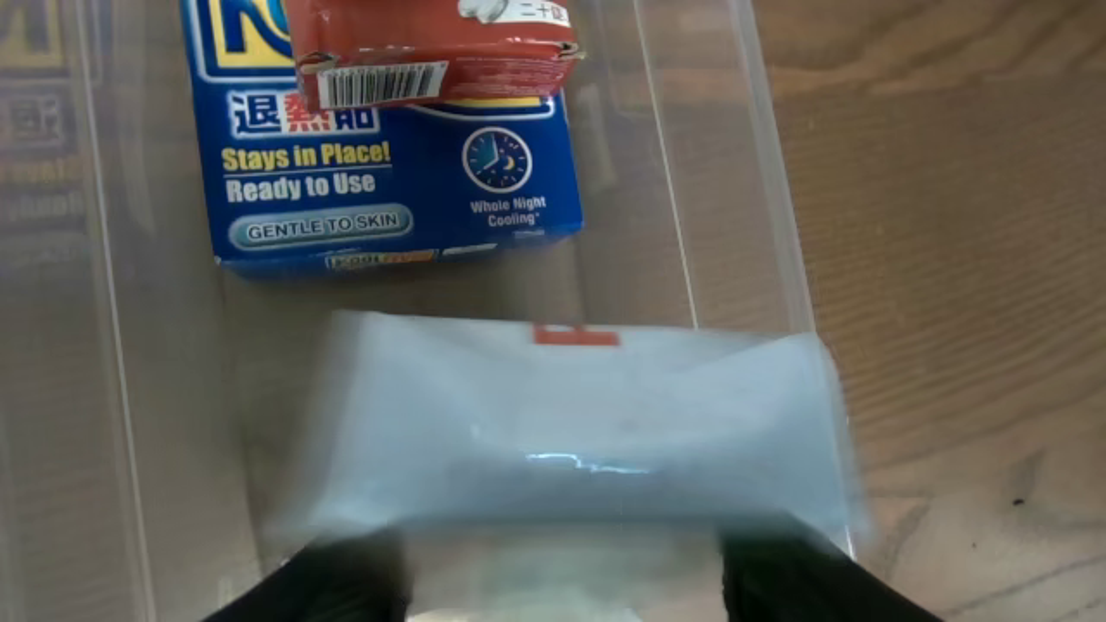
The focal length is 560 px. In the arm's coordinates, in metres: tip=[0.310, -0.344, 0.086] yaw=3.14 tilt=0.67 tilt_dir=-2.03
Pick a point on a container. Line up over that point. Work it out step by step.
Container: pixel (156, 348)
Spot straight below the gripper: (456, 452)
Offset right in the image ≈ -0.088 m
Offset up in the image ≈ 0.032 m
Image right, in the arm's axes = (cos(yaw), sin(yaw)) = (cos(3.14), sin(3.14)) = (-1.000, 0.002)
Image up, in the arm's axes = (-sin(yaw), cos(yaw)) = (-0.002, -1.000)
Move = offset right · image right + offset up · image up = -0.088 · (-1.000, 0.002) + 0.032 · (-0.002, -1.000) = (0.088, -0.032) m
Target = tip + move = (0.310, -0.344) + (0.088, -0.032) = (0.398, -0.376) m
Distance to move = √(0.088² + (-0.032)²) = 0.094 m
Lined up to begin with (within 0.02 m)? 0.094 ≥ 0.02, so no
